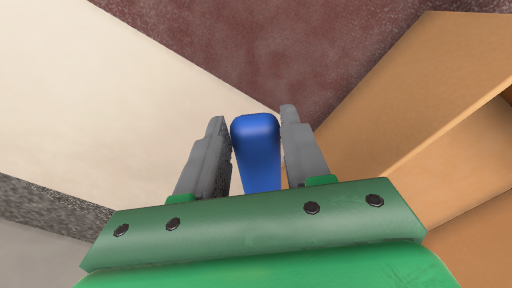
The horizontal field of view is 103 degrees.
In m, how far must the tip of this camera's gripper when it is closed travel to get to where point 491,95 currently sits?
0.213

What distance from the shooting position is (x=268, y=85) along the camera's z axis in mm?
360

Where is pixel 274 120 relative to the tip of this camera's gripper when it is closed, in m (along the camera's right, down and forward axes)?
(0.014, -0.004, -0.008)

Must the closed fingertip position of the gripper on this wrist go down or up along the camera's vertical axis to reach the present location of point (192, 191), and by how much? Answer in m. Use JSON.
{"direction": "down", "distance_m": 0.033}

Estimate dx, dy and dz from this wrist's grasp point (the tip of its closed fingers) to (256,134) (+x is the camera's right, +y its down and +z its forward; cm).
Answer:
(0.1, 0.6, -1.2)

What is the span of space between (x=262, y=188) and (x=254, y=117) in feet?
0.235

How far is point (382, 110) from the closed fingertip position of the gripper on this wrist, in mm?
217

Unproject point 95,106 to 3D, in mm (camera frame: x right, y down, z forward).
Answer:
(-312, -73, 395)

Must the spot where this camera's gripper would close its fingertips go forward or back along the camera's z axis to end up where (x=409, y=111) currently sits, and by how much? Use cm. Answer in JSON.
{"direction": "forward", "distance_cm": 8.9}

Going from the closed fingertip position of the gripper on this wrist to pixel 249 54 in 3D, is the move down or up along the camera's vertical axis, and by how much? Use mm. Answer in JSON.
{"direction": "up", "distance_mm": 133}

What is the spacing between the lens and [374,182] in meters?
0.063

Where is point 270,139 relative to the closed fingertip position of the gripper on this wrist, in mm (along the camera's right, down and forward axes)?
(11, 10, -8)

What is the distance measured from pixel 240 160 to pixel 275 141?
32mm

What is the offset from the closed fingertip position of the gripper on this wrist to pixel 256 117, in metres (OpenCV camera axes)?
(0.001, -0.006, -0.009)

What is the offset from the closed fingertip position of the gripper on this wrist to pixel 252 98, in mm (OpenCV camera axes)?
(-5, -71, 223)

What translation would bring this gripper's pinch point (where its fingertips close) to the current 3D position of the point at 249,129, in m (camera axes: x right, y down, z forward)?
(-0.003, 0.003, -0.012)

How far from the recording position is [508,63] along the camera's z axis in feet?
0.583

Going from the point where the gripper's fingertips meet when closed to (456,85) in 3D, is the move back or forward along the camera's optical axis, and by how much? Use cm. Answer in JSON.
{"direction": "forward", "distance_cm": 5.5}

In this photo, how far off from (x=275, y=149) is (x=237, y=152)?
0.095 feet

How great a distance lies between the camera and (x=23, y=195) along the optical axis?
1627mm
